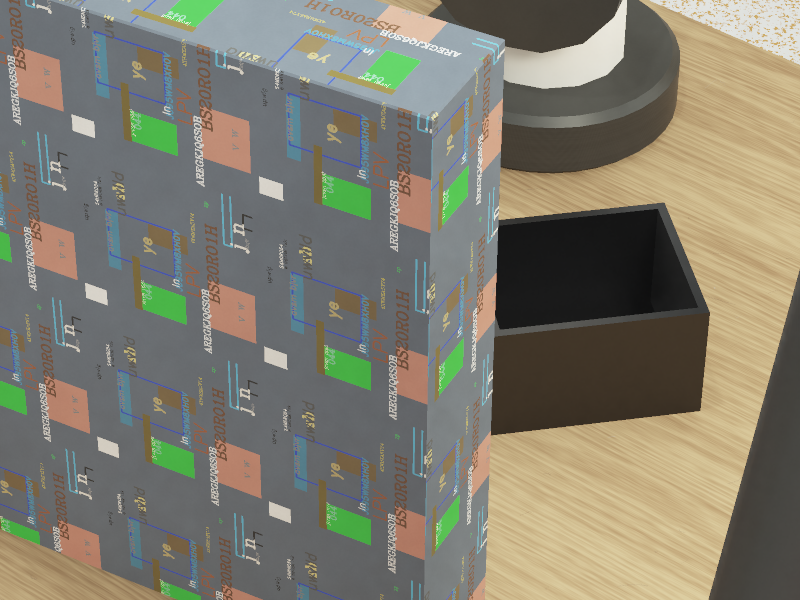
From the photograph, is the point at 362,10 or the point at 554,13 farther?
the point at 554,13

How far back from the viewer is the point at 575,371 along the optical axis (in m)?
1.284

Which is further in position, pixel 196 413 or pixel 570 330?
pixel 570 330

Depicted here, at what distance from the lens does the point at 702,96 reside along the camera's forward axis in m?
1.506

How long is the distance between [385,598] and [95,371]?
0.148 metres

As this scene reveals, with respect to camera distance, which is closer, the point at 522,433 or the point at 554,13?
the point at 522,433

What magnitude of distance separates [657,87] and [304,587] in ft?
1.306

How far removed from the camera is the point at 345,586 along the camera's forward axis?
1158mm

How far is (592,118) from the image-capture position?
1.433 metres

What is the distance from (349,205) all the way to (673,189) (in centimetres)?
43.8

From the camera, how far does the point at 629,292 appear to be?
1.364 meters

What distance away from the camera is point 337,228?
1.044 meters

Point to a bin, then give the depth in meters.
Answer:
[602, 351], 1.280 meters

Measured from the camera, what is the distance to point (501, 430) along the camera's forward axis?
4.261 ft

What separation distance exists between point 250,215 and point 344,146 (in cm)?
6.1

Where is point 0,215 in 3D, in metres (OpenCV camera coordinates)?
(-0.157, -0.033, 1.130)

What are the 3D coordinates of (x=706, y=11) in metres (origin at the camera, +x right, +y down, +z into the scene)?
(0.306, -0.288, 2.868)

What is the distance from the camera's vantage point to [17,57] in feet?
3.522
